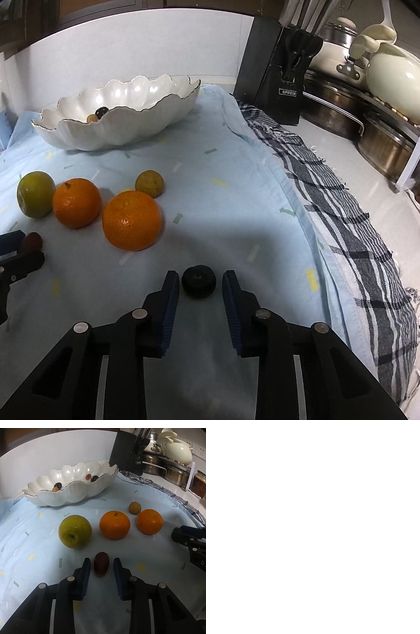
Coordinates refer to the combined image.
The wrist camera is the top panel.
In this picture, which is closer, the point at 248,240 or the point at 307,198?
the point at 248,240

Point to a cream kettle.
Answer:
(401, 85)

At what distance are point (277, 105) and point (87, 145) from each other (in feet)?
1.047

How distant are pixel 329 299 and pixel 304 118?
1.435 feet

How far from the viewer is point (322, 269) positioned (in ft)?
0.399

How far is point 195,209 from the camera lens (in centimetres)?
16.5

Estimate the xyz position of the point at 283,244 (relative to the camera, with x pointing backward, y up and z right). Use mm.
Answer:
(-142, -25, 56)

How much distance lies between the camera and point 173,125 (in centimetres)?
28.3

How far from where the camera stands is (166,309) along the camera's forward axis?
78mm

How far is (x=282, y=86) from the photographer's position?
0.295m

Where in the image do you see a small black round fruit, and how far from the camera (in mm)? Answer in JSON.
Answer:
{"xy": [199, 279], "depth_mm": 113}

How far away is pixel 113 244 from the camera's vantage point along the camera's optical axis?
0.128 metres

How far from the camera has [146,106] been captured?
1.126ft

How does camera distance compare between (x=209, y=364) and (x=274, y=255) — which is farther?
(x=274, y=255)

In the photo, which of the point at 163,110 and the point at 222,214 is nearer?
the point at 222,214

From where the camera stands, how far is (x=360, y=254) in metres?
0.142

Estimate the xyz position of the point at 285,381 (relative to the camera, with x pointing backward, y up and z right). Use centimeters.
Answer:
(-3.8, -4.8, 2.3)

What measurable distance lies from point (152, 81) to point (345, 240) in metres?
0.434

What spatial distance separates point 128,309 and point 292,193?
15.8cm

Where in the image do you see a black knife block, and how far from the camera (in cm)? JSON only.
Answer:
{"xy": [277, 71], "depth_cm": 27.4}
